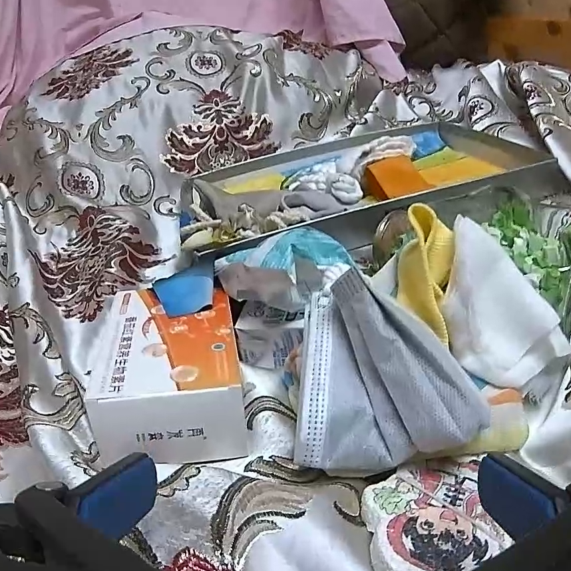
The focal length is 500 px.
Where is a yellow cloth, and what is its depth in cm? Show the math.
Position in the image: (428, 265)
Endpoints: (396, 273), (451, 276)
Apparent size = sqrt((451 - 396)^2 + (276 - 273)^2) = 55 px
Actual size ≈ 2.9 cm
Distance = focal length * actual size / apparent size = 500 * 2.9 / 55 = 26.4 cm
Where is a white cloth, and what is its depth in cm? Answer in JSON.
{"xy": [498, 305], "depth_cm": 26.3}
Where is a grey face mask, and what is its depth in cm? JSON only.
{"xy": [379, 385], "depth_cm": 21.1}
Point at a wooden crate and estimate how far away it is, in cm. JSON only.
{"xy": [545, 19], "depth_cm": 62.5}
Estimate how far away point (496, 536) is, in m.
0.18
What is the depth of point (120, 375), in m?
0.23
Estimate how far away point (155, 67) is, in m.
0.67
